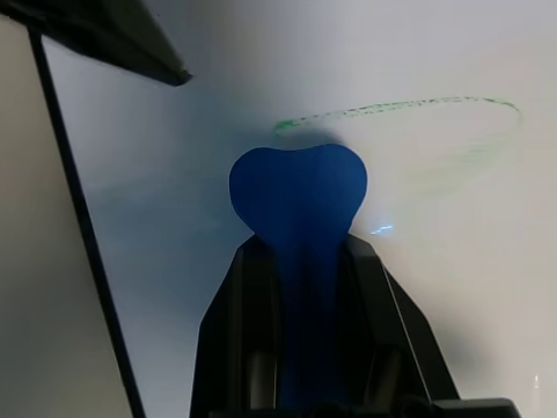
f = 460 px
<question>which is deeper the spot at pixel (249, 176) or the spot at pixel (259, 136)</question>
<answer>the spot at pixel (259, 136)</answer>
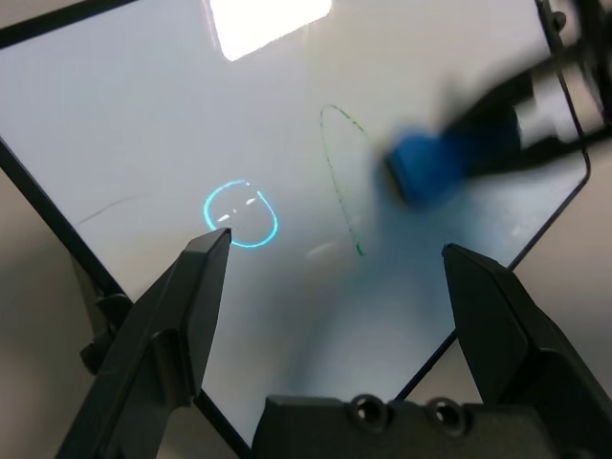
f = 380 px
<question>which is deeper the spot at pixel (119, 364) or the spot at pixel (200, 197)</question>
<answer>the spot at pixel (200, 197)</answer>
